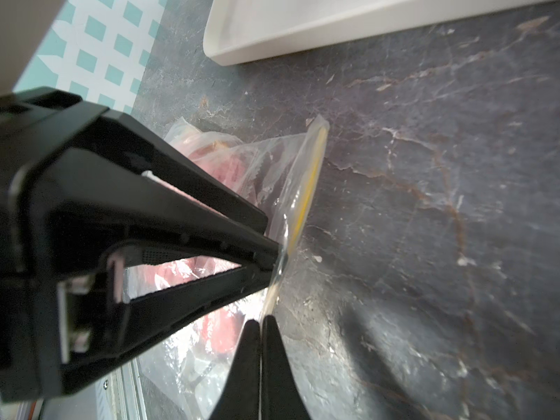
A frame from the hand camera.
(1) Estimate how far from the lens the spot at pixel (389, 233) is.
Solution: around 0.107 m
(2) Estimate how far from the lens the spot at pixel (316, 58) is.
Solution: around 0.151 m
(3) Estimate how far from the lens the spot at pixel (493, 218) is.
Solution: around 0.088 m
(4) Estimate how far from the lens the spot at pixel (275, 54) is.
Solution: around 0.168 m
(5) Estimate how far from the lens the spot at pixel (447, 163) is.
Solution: around 0.098 m
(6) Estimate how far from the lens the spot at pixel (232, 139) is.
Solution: around 0.194 m
